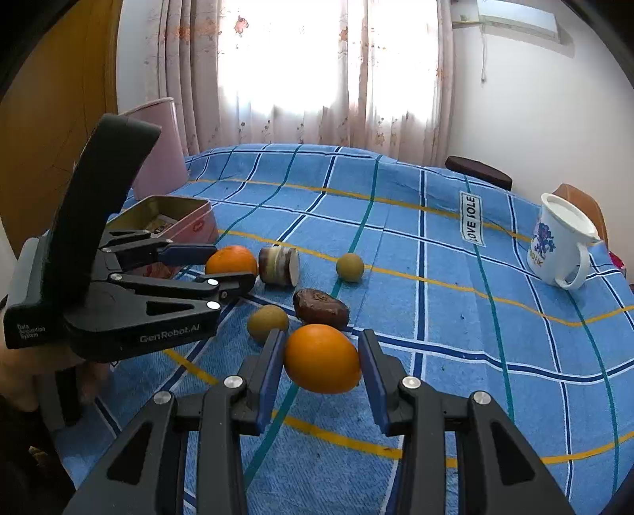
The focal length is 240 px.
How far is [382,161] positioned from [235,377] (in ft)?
1.249

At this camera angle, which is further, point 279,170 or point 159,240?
point 279,170

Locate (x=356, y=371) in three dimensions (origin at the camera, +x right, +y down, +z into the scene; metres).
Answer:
(0.017, 0.047, 0.107)

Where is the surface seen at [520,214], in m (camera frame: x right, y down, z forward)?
(0.315, -0.092, 0.276)

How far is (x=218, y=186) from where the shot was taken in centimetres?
41.9

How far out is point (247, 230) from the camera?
0.939 ft

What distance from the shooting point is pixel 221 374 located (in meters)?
0.144

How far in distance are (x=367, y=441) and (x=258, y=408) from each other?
8.2 centimetres

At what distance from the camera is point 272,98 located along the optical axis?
995mm

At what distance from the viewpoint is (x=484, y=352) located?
0.147 metres

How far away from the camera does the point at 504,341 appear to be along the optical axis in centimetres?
15.5

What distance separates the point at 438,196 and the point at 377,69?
1458mm

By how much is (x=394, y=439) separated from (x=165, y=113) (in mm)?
601

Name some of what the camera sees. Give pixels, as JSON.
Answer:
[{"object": "mug", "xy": [563, 245]}]

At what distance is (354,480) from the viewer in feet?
0.301

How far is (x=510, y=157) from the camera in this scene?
4.923ft

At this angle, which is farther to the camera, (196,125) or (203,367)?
(196,125)

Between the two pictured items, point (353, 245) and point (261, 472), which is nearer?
point (261, 472)
